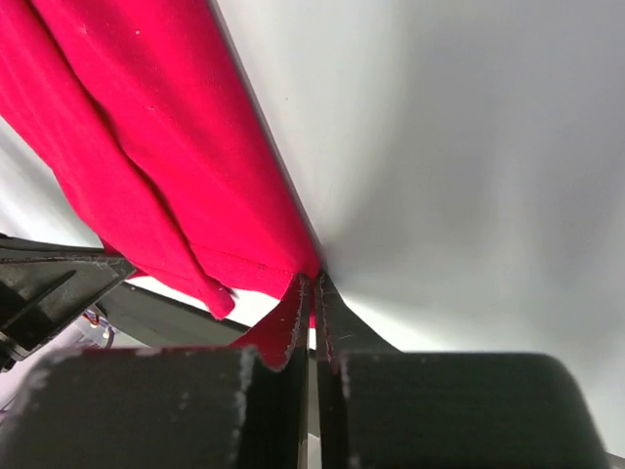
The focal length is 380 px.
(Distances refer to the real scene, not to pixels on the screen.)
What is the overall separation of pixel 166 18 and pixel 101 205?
0.422ft

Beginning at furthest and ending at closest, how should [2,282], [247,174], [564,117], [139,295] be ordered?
[139,295]
[2,282]
[247,174]
[564,117]

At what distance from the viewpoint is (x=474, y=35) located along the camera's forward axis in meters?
0.069

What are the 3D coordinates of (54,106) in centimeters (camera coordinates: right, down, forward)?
(-10.9, -5.4, 15.7)

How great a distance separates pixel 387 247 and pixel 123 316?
389 mm

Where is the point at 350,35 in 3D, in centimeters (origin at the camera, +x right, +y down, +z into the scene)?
(0.7, -4.3, 8.1)

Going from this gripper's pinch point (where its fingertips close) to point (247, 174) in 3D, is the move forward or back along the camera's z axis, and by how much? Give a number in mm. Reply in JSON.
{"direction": "back", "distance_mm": 25}

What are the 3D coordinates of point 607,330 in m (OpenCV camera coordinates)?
(0.073, 0.024, 0.095)

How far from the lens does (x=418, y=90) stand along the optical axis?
0.266ft

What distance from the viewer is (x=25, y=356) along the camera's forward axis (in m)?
0.240

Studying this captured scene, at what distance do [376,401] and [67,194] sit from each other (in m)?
0.255

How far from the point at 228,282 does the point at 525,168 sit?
14.4cm

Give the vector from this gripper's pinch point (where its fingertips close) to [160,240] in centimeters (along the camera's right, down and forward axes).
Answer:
(-7.8, -1.5, 4.3)

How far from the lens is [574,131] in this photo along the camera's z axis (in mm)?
70

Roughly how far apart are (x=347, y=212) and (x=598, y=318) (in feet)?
0.234

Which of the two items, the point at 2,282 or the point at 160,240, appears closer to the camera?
the point at 160,240

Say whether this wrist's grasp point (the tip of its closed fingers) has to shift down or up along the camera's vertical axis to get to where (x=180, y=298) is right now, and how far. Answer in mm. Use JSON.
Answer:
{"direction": "down", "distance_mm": 27}

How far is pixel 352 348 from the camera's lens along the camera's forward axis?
7.6 cm

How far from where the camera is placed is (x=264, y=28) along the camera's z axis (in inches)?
3.60

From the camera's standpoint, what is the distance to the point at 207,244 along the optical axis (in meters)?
0.174

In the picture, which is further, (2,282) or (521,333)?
(2,282)

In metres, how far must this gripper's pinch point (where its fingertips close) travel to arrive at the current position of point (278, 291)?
0.023

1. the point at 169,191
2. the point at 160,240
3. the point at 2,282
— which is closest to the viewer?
the point at 169,191

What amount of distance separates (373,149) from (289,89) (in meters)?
0.027

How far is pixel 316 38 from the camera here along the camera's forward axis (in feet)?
0.282

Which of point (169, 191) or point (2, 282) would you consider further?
point (2, 282)

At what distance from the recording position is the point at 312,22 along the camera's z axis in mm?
84
